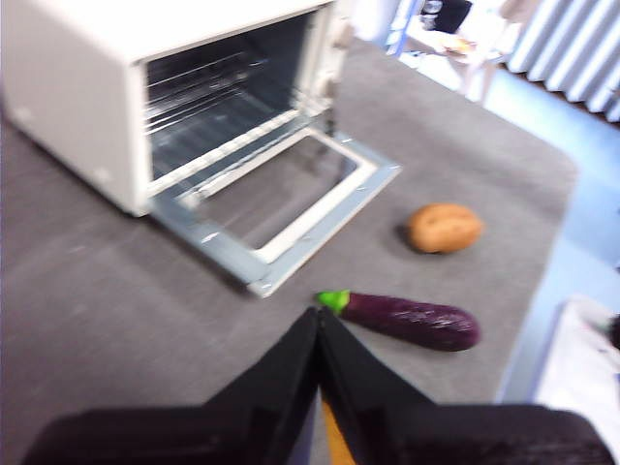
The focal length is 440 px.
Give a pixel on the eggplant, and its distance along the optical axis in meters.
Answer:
[412, 321], 0.442 meters

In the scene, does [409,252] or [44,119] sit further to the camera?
[409,252]

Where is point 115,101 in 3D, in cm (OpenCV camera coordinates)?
(-16.3, -10.7, 35.7)

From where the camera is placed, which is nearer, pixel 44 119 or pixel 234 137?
pixel 44 119

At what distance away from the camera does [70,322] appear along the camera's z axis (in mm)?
388

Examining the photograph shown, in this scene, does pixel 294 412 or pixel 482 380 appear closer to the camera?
pixel 294 412

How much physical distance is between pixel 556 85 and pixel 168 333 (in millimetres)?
3381

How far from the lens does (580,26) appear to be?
9.081 feet

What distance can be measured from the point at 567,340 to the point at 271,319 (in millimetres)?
351

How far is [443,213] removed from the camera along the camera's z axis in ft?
1.748

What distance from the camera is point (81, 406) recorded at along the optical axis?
0.346 m

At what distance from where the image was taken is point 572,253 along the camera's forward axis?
1945mm

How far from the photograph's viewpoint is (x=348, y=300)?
45.3 cm

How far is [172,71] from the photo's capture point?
0.593 m

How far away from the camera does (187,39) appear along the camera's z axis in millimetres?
364

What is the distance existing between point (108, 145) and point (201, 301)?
0.168 metres

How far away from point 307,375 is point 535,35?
345.9 cm

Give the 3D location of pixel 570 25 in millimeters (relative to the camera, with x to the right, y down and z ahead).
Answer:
(1605, -1320, 2799)
